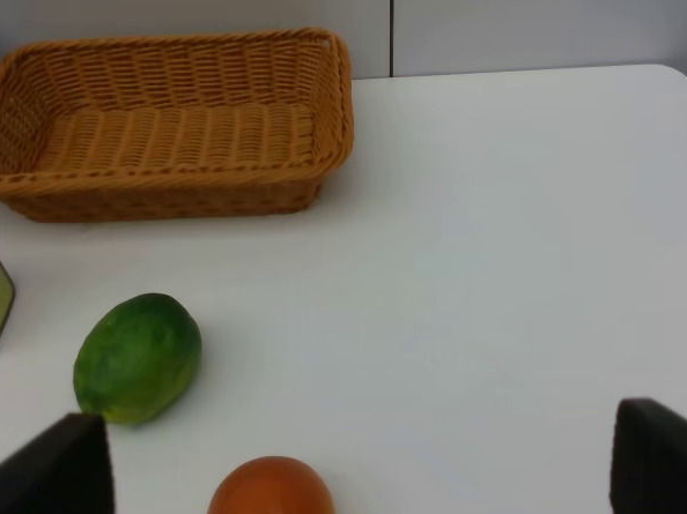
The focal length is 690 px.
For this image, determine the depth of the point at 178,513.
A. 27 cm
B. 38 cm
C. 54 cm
B
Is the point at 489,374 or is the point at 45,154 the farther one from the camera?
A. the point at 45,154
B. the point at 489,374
A
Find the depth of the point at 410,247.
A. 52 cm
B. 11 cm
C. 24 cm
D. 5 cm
A
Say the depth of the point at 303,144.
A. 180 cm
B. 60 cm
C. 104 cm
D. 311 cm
B
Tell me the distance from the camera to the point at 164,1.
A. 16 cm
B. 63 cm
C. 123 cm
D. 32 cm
B
